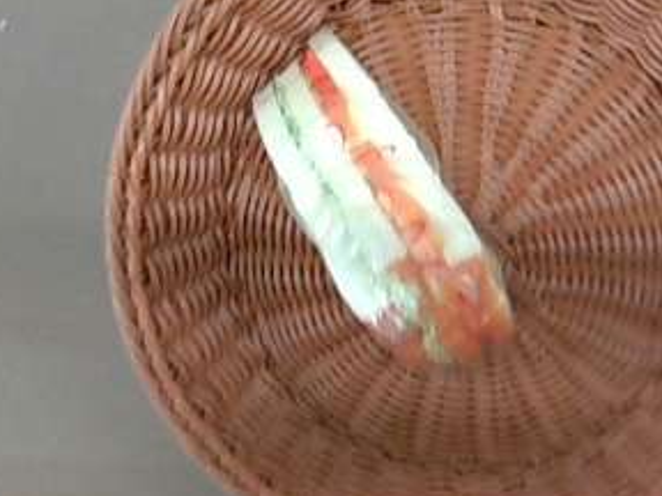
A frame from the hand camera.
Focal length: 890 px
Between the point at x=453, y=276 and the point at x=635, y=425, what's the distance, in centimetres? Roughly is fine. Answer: Just about 15 cm.
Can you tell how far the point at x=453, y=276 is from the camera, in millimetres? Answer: The camera is 297 mm from the point at x=453, y=276.
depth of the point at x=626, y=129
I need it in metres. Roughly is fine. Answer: It's about 0.38 m away.
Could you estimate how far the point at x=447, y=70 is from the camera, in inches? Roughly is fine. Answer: It's about 15 in away.
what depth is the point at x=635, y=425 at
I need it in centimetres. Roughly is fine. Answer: The point at x=635, y=425 sits about 39 cm away.
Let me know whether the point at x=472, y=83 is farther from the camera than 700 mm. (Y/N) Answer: N
